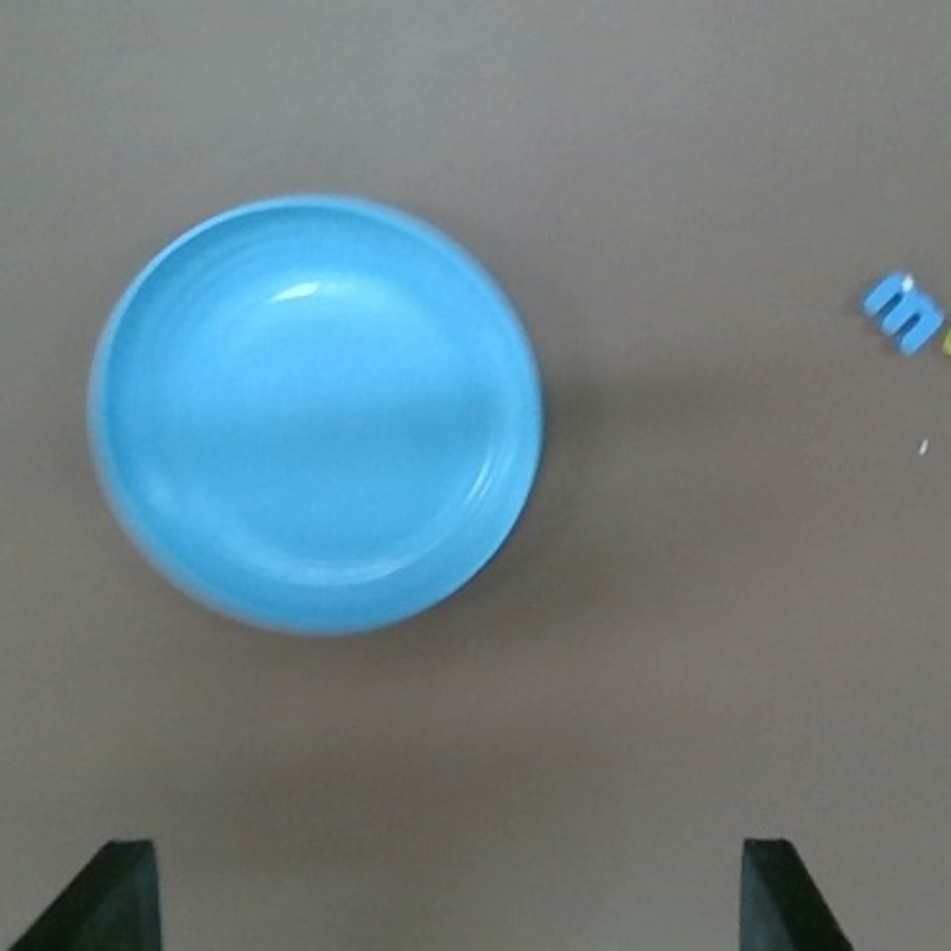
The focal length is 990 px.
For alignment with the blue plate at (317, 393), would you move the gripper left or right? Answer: left
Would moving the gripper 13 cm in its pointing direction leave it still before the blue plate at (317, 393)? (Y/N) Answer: Y
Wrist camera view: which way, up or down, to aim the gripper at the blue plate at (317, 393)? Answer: up
